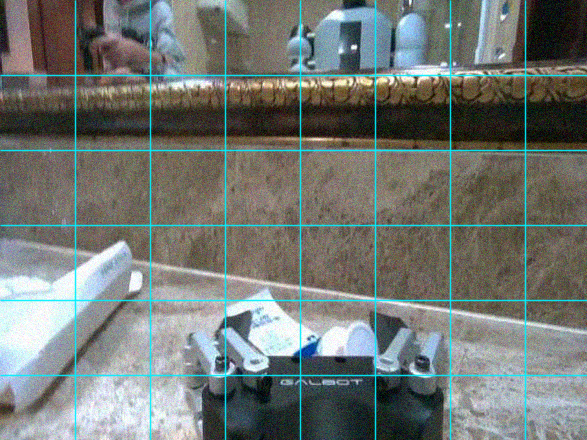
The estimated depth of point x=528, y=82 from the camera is 25 cm.
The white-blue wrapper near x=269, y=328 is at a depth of 26 cm.
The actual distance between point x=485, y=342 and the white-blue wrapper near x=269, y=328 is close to 19 cm.
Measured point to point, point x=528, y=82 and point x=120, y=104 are 44 cm apart.
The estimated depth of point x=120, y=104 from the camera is 38 cm.
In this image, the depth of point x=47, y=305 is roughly 20 cm.
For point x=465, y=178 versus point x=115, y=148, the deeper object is point x=115, y=148.
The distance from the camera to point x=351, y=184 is 32 cm.
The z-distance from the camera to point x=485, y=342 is 26 cm.
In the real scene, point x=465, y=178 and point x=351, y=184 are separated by 11 cm, point to point.
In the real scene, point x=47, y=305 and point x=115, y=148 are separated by 25 cm, point to point.
